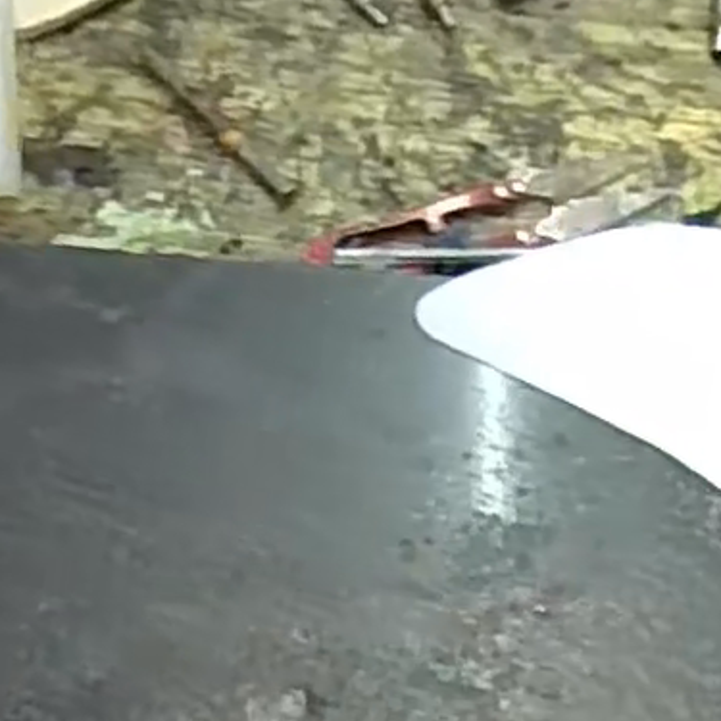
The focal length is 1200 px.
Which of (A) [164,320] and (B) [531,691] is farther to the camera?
(A) [164,320]

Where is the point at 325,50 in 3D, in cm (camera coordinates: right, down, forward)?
(-1.1, -10.1, 40.6)

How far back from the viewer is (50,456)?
304 millimetres

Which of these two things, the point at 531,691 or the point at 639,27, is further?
the point at 639,27

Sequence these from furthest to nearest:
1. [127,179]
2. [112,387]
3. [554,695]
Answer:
[127,179]
[112,387]
[554,695]

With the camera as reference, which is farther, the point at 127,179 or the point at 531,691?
the point at 127,179

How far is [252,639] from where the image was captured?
0.28 m

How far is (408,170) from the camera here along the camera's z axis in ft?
1.26

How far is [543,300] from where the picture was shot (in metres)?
0.33

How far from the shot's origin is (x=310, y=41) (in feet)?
1.34

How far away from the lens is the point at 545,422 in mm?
314

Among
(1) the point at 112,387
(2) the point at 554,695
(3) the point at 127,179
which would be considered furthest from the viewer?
(3) the point at 127,179

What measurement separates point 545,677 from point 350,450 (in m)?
0.07

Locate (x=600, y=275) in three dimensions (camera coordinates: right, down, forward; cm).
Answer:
(6.7, -2.3, 33.2)

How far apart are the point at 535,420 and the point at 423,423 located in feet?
0.10

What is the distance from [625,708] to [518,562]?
43 millimetres

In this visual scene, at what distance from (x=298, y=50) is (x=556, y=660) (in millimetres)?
223

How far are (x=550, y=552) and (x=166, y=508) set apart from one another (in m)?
0.10

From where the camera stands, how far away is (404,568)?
0.29 m

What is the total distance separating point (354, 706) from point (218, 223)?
162 mm

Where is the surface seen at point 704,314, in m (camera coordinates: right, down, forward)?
(0.095, -0.013, 0.328)

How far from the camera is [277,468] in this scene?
0.992 ft

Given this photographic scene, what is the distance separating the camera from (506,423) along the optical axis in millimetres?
313
